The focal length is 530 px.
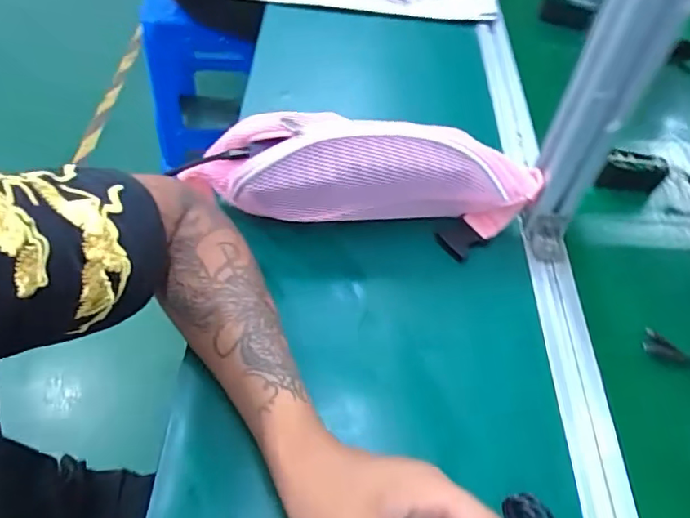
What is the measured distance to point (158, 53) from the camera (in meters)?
1.901

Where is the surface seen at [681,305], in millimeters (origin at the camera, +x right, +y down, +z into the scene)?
(317, 44, 481)

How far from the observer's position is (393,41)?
75.1 cm

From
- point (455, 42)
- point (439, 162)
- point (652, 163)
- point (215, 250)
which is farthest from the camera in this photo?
point (455, 42)

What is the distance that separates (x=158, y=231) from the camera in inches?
15.55

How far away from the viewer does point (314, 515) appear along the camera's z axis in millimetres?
302

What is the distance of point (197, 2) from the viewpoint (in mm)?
1277

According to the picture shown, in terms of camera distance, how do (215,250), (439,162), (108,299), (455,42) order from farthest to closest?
(455,42), (439,162), (215,250), (108,299)

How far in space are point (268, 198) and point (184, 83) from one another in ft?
5.443

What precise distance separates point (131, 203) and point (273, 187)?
0.122 m

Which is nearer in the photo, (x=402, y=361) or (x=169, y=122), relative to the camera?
(x=402, y=361)

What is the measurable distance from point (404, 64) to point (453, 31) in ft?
0.275

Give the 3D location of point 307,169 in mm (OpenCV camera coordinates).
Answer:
(-32, -77, 458)

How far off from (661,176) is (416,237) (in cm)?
28.7

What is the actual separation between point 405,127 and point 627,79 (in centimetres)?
17.8

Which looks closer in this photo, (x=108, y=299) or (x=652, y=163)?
(x=108, y=299)

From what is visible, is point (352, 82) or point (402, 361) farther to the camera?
point (352, 82)

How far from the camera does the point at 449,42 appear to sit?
73.7cm

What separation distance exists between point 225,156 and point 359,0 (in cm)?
42.8

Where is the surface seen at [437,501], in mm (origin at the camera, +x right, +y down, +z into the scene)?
(51, 135, 291)

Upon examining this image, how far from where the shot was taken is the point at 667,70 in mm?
788

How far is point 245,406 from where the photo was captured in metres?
0.357

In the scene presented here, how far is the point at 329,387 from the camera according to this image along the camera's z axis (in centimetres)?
46.6
